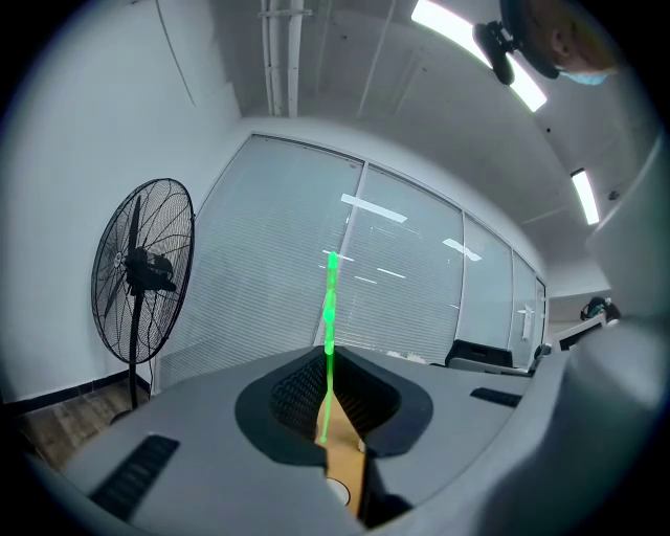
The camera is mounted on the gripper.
**Question:** From the camera, how far is pixel (245, 329)? Tell me briefly.
**Answer:** Estimated at 865 mm.

**Question:** I want to know how far pixel (245, 329) is from pixel (367, 213). Tell me briefly.
**Answer:** That's roughly 1167 mm.

**Question:** Could you check if pixel (434, 273) is closer to the camera than 3000 mm? (Y/N)
**Answer:** Y

**Question:** Depth of pixel (400, 330) from the viewer? Tell me briefly.
**Answer:** About 1018 mm from the camera.

**Question:** What's the z-distance of pixel (253, 182) from the camera? Tell me briefly.
**Answer:** Approximately 1057 mm.

**Question:** In three-dimensional space, how far apart are pixel (366, 280) and pixel (400, 330)? Tell me briefly.
**Answer:** Somewhere around 432 mm.

**Question:** How long would a straight line from pixel (434, 273) to pixel (311, 159) be? Tell me briefly.
**Answer:** Looks like 1393 mm.

